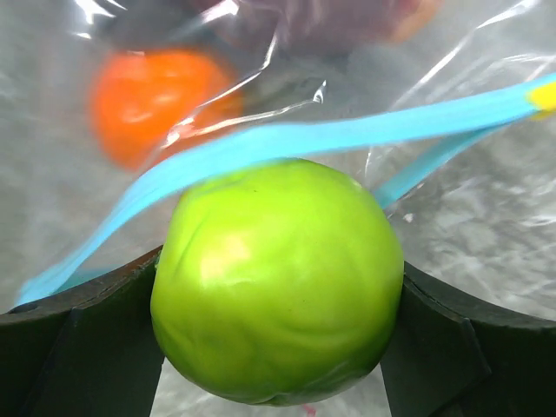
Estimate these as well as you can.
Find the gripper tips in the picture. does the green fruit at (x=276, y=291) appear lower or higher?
lower

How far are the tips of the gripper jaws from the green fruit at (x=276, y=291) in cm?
6.8 cm

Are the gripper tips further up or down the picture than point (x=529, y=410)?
up

